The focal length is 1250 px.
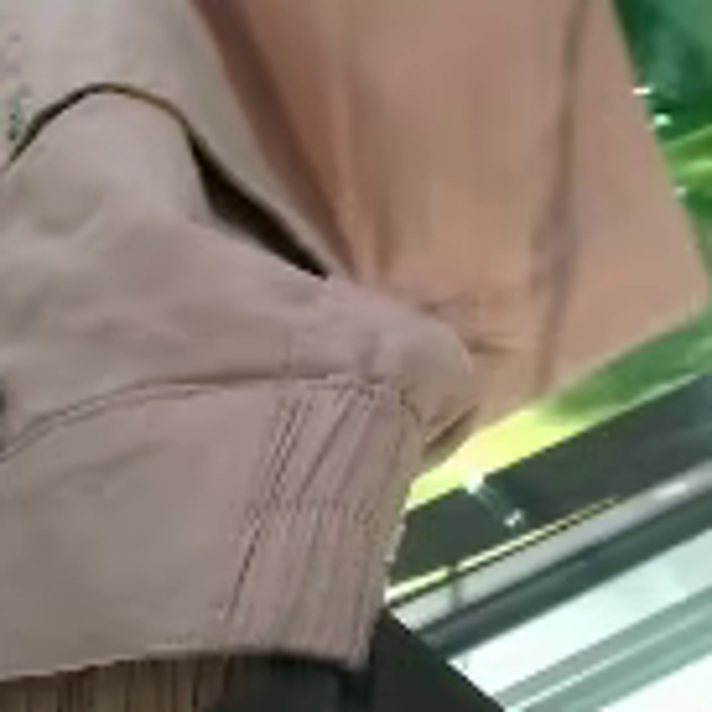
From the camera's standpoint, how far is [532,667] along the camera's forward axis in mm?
524

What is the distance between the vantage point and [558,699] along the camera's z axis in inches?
20.83

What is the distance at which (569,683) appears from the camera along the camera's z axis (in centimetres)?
52.7

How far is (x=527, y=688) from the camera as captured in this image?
0.52 metres
